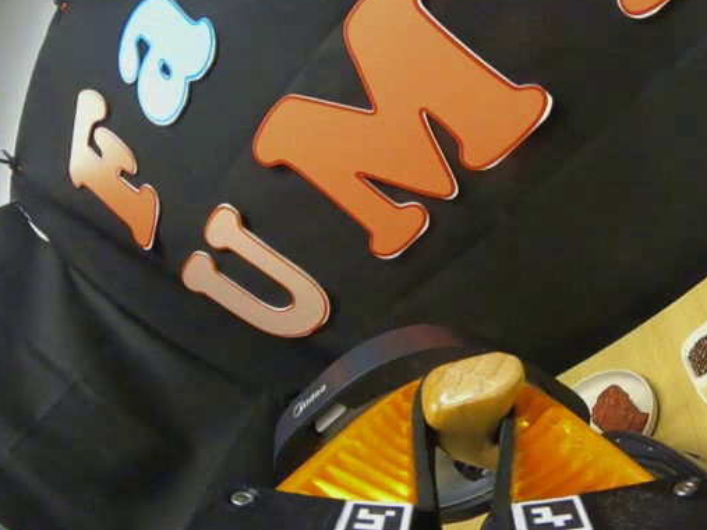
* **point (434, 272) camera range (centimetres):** 73.1
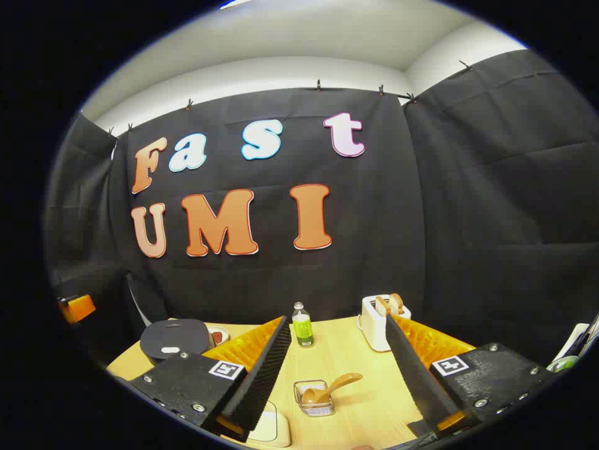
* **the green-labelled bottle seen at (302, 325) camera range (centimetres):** 61.7
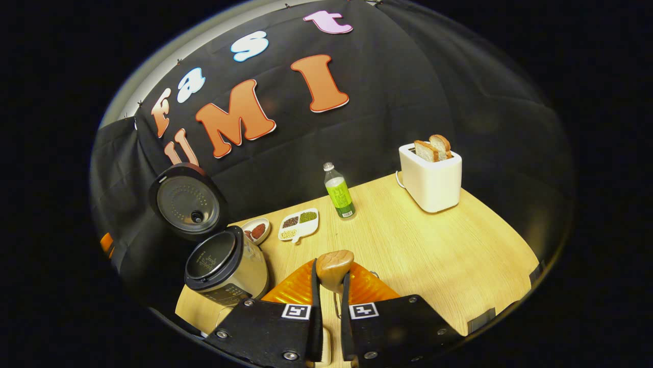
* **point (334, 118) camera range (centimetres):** 63.0
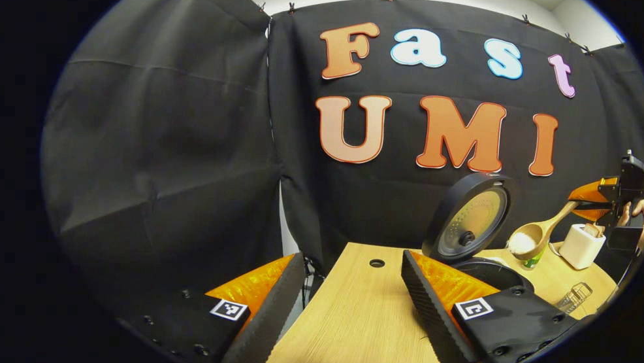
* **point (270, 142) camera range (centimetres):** 100.7
